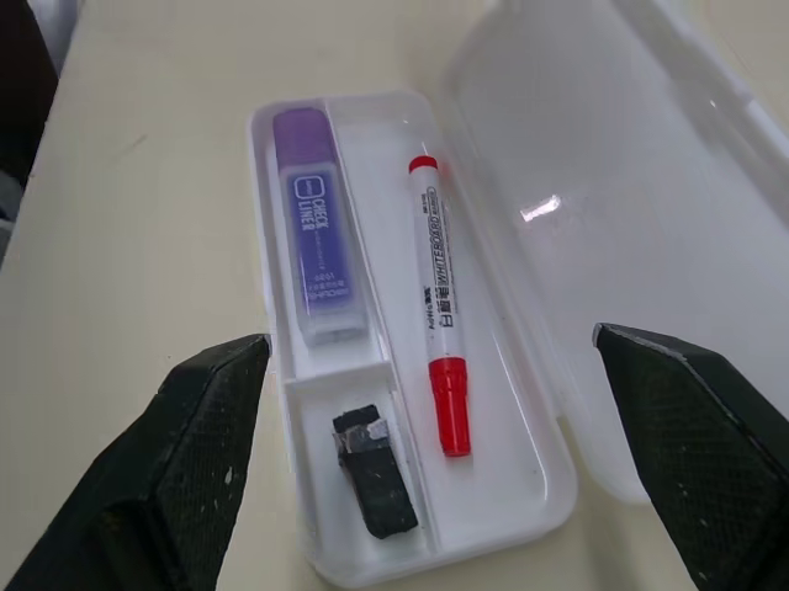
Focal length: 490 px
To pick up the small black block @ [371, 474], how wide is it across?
0.015 meters

